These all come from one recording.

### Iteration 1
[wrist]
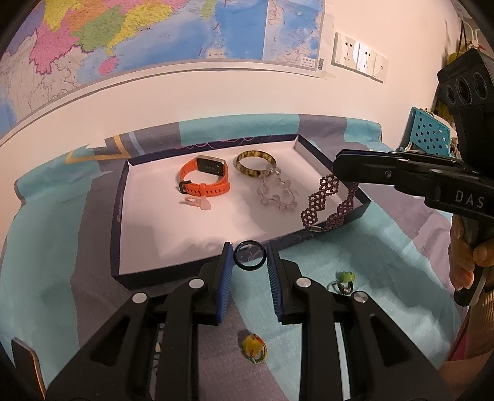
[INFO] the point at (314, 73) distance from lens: 34 centimeters

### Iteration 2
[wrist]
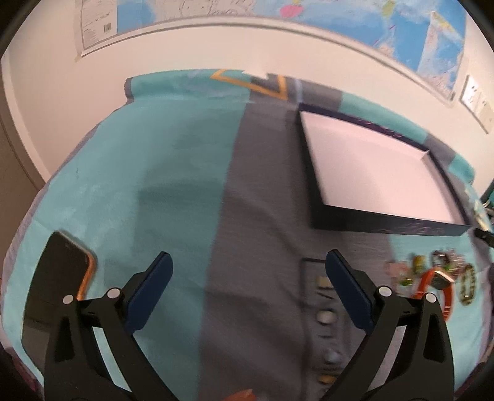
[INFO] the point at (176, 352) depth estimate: 8 centimeters
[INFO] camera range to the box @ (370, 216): 13 centimeters
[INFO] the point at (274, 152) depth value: 21 centimeters
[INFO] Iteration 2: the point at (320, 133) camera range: 24 centimeters
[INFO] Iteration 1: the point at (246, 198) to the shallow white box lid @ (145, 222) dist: 13 centimeters
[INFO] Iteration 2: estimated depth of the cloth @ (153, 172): 17 centimeters
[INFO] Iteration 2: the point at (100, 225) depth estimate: 13 centimeters
